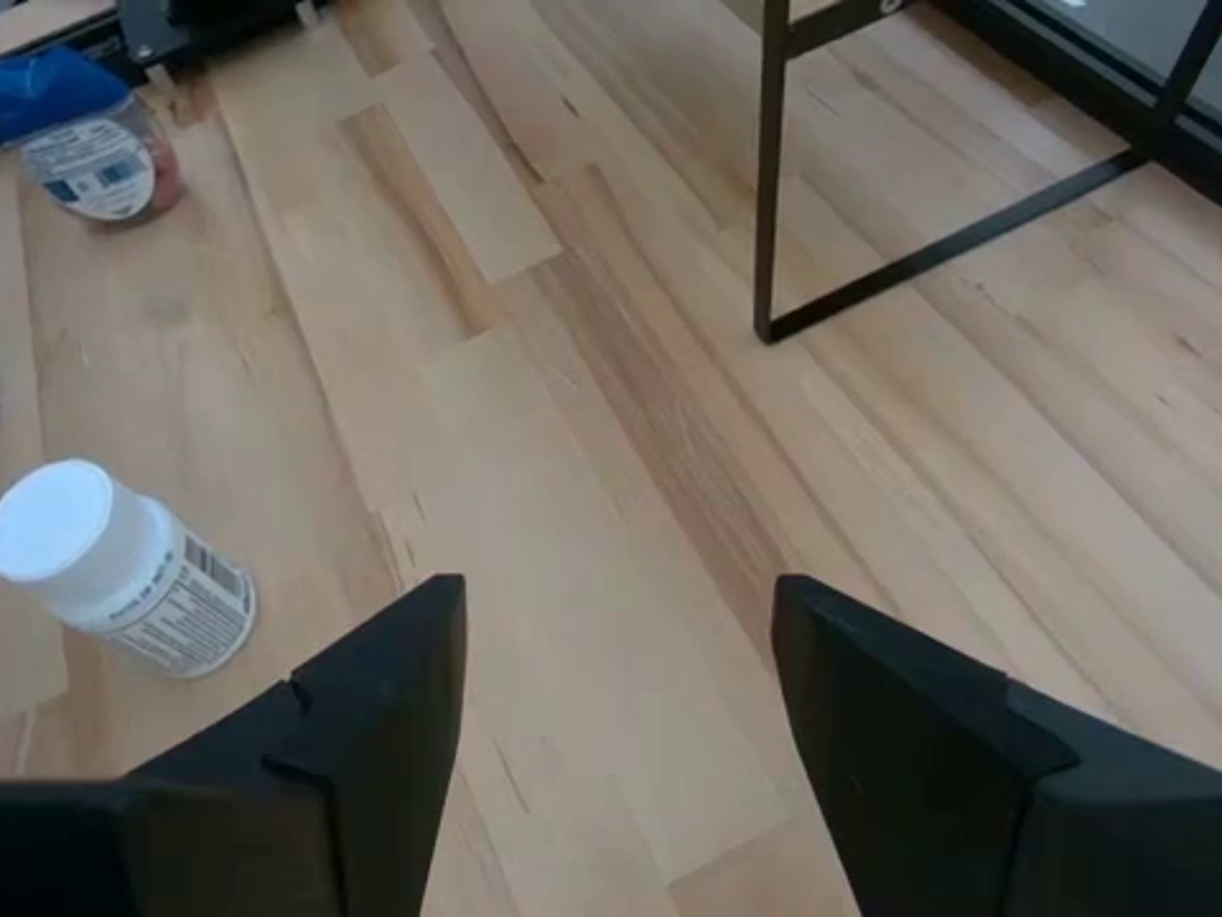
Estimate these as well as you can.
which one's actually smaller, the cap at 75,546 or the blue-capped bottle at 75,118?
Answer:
cap
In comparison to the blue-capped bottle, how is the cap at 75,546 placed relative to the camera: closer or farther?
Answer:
closer
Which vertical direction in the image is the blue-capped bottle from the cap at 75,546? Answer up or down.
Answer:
up
